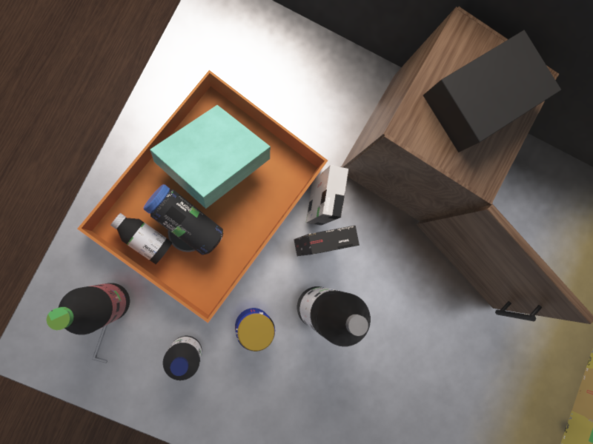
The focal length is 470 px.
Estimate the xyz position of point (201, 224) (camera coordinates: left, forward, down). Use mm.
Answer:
(178, 886, 5)

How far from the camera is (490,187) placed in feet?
2.530

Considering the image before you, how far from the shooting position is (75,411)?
1.757 metres

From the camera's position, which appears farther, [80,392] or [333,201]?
[80,392]

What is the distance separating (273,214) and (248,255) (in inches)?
4.03

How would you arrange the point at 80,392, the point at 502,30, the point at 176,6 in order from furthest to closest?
the point at 176,6 > the point at 80,392 > the point at 502,30

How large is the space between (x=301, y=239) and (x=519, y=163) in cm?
57.7

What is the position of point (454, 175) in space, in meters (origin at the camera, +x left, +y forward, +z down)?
(-0.258, 0.763, -0.077)

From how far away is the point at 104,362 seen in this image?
922mm

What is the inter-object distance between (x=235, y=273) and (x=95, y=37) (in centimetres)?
142.4

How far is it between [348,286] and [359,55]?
523 millimetres

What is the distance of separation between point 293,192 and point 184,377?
0.430 metres

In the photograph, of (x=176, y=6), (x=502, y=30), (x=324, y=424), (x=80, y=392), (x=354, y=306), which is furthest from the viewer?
(x=176, y=6)

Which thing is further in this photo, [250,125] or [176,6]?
[176,6]

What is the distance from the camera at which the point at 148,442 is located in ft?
5.861

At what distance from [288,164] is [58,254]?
0.500 m

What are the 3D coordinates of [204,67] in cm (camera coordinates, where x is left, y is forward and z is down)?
(19.9, 101.1, -33.3)

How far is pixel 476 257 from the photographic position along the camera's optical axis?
3.065 feet

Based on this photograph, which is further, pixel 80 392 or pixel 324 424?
pixel 324 424

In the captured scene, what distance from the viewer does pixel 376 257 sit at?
103.2 cm

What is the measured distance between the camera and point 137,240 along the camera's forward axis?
0.891 m

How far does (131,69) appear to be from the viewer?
1.903 m

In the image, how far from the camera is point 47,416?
174.0 cm
